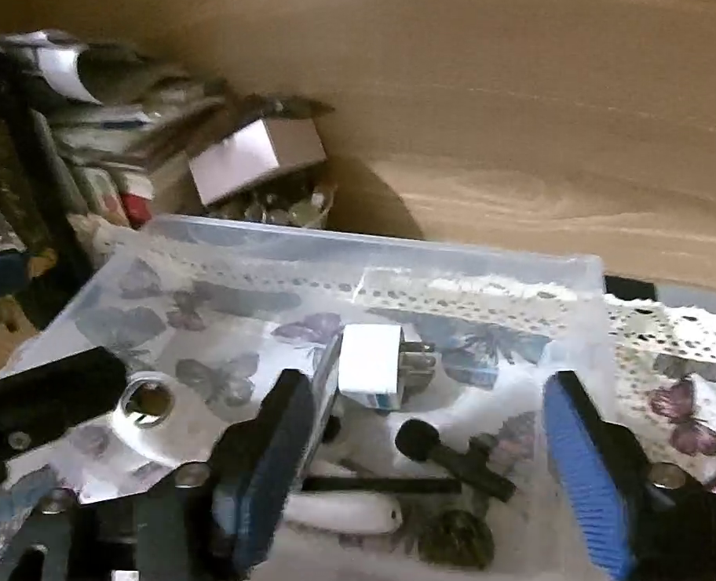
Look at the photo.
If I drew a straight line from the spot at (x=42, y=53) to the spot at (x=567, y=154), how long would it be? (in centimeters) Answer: 35.8 centimeters
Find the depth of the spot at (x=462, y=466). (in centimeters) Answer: 20.7 centimeters
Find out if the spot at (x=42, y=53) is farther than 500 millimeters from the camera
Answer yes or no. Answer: no
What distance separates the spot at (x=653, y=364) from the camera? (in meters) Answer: 0.241 meters
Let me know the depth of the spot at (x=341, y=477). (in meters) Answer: 0.197 meters
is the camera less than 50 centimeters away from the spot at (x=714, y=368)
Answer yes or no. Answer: yes
